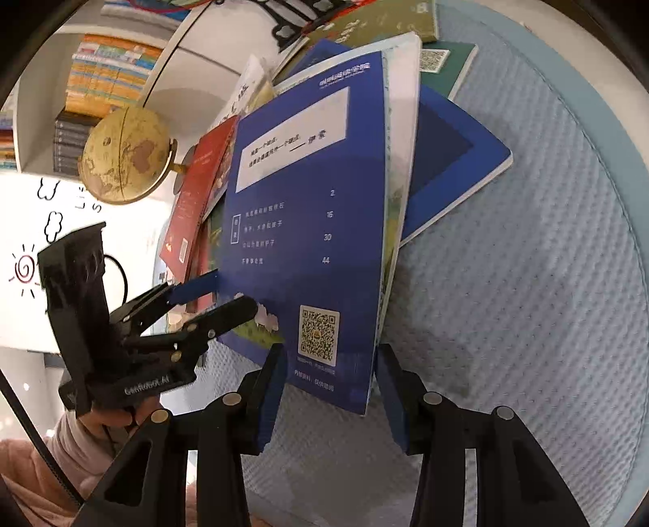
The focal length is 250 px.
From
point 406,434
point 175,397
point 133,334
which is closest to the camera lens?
point 406,434

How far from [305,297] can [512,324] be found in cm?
10.8

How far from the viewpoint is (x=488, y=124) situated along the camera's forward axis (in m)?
0.087

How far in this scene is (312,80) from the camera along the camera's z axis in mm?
144

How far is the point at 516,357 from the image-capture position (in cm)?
7.8

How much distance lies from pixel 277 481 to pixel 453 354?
0.591 ft

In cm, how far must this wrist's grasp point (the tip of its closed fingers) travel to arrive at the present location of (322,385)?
2.0

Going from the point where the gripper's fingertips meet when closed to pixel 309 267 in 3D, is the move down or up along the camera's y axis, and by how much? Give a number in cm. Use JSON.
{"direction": "up", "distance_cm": 4.7}

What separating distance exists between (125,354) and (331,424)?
0.134m

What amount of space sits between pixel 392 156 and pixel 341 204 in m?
0.037

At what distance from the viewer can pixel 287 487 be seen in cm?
15.5

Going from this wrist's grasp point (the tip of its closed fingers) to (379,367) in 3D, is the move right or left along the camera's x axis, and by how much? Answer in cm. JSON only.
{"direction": "right", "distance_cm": 2.2}

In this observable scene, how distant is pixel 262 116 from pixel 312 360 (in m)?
0.208

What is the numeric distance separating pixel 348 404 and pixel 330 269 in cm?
7.3

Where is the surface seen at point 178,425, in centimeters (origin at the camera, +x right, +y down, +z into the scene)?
(-5.0, 4.6, 6.4)

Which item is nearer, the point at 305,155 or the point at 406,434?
the point at 406,434

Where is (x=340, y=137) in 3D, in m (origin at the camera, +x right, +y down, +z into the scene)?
(0.008, -0.087, 0.127)

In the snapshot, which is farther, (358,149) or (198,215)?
(198,215)

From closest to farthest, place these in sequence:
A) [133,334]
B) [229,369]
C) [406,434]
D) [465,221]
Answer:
[406,434] < [465,221] < [133,334] < [229,369]

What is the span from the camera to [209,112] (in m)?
0.392

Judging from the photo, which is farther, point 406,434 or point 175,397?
point 175,397

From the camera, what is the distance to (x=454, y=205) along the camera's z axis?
0.323ft

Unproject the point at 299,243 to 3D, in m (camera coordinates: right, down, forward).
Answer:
(-0.016, -0.026, 0.146)

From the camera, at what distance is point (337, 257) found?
12.7cm

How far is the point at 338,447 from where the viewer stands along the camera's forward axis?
13.1cm

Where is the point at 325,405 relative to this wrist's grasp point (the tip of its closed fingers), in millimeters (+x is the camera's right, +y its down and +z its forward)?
(-2, 36, 12)

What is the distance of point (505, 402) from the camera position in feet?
0.255
